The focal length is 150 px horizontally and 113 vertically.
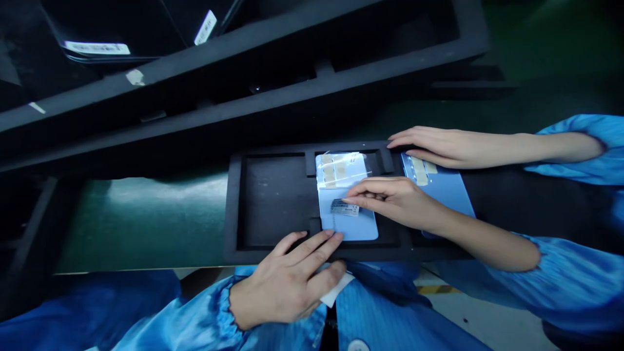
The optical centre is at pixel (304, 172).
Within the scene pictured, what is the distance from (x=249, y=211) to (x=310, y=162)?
0.468 ft

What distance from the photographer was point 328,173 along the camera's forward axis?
239 mm

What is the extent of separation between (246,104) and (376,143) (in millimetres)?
196

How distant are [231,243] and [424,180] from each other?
1.006 feet

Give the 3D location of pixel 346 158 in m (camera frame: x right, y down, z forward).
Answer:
(0.068, -0.030, 0.246)

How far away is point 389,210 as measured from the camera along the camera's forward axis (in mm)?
175

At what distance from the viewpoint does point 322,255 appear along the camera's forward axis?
0.583 feet

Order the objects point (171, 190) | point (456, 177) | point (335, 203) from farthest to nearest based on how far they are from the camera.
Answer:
1. point (171, 190)
2. point (456, 177)
3. point (335, 203)

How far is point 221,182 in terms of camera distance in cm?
27.0

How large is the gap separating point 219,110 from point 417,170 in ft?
0.916

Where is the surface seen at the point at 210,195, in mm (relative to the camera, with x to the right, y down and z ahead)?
(-166, 53, 265)

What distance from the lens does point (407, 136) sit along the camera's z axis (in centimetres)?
20.5

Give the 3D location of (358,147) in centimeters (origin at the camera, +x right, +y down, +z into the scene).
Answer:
(8.4, -5.2, 23.8)

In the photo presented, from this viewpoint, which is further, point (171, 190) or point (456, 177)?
point (171, 190)

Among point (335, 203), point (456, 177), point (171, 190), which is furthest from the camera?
point (171, 190)

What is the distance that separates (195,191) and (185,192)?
0.77 inches

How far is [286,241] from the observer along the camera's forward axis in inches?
7.55

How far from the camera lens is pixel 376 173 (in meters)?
0.249

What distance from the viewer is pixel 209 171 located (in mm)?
287

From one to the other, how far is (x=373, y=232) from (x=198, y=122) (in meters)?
0.273

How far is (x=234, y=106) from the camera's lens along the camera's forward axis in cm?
13.9

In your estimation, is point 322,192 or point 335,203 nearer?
point 335,203

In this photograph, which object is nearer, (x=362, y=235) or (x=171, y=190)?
(x=362, y=235)
